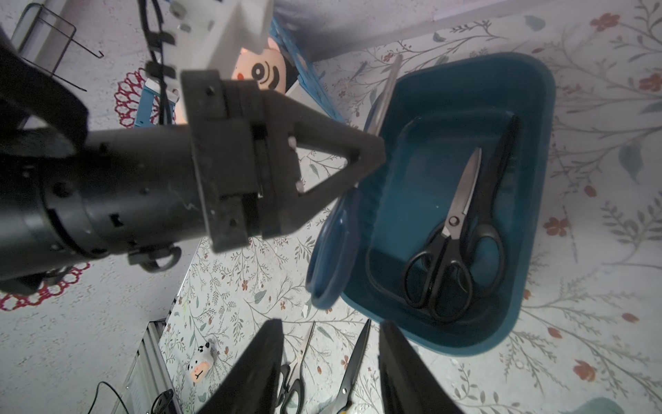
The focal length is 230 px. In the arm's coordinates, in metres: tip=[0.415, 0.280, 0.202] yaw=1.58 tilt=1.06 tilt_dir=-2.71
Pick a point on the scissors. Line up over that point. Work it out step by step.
Scissors: at (293, 385)
Spot straight below the gripper: (423, 329)
Error right in the image ≈ -0.191 m
Error up in the image ≈ -0.064 m
Image right, in the arm's axes = (cos(yaw), sin(yaw)) = (cos(1.58), sin(1.58)) = (-0.009, 1.000)
Image up, in the arm's axes = (-sin(yaw), cos(yaw)) = (-1.000, -0.009)
Move = error right · image right + error up · image up = -0.191 · (-0.009, 1.000) + (-0.064) · (-1.000, -0.009) = (0.066, -0.190) m
New position = tip + move = (0.415, 0.280) + (0.066, -0.190) = (0.481, 0.090) m
Distance to move = √(0.066² + (-0.190)²) = 0.201 m
Lined up to begin with (within 0.02 m)? 0.201 ≥ 0.02, so no
